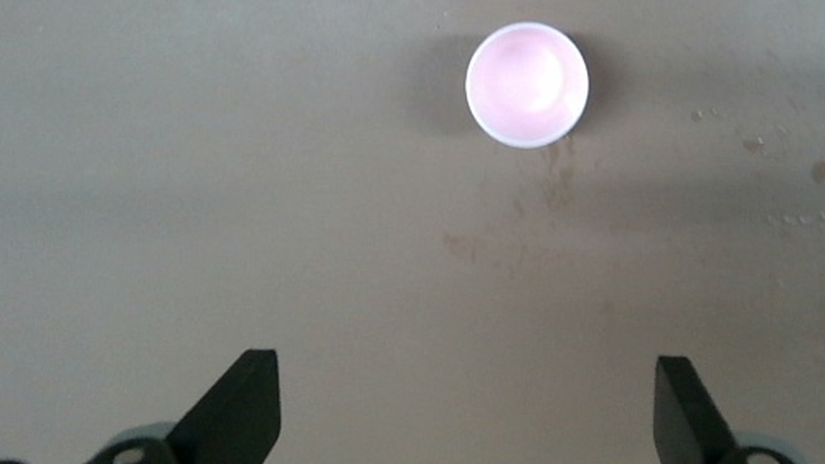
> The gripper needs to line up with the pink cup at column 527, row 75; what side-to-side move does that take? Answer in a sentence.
Centering the tool tip on the pink cup at column 527, row 75 calls for a sideways translation of 0.023 m to the right.
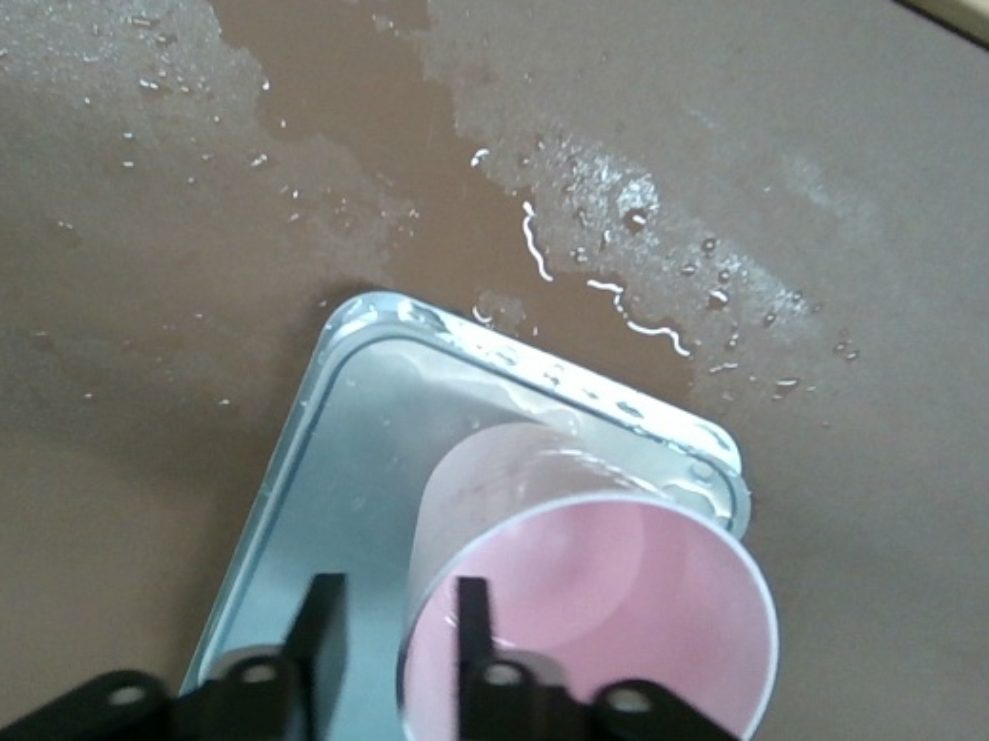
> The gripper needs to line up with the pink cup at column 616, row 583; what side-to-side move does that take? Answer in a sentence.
Centering the tool tip on the pink cup at column 616, row 583 calls for a sideways translation of 0.063 m to the right.
